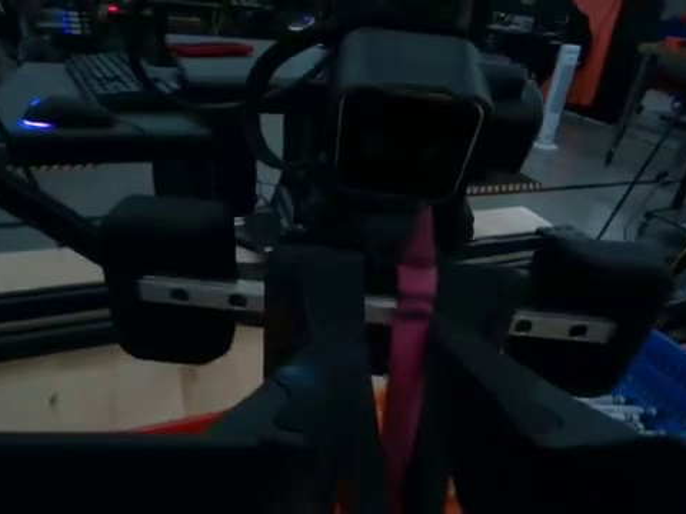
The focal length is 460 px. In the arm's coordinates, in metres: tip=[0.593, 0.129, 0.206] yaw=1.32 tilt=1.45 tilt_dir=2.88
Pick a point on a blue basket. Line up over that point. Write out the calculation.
Blue basket: at (669, 383)
Where the gripper would land: (387, 337)
Gap right in the picture ≈ 0.272 m
Gap up in the picture ≈ 0.201 m, after correcting for the viewing angle (in raw pixels, the point is below the landing spot)
Picture right, in the arm's axes = (cos(yaw), sin(yaw)) = (cos(1.32), sin(1.32)) = (0.248, 0.969)
Picture up, in the arm's axes = (-sin(yaw), cos(yaw)) = (-0.969, 0.248)
Move = gap right * picture right + gap up * picture up = 0.272 * (0.248, 0.969) + 0.201 * (-0.969, 0.248) = (-0.127, 0.313) m
Target = tip + move = (0.593, 0.129) + (-0.127, 0.313) = (0.466, 0.442) m
Length of the move = sqrt((-0.127)^2 + 0.313^2) = 0.338 m
Lined up already (within 0.02 m)? 0.338 >= 0.02, so no
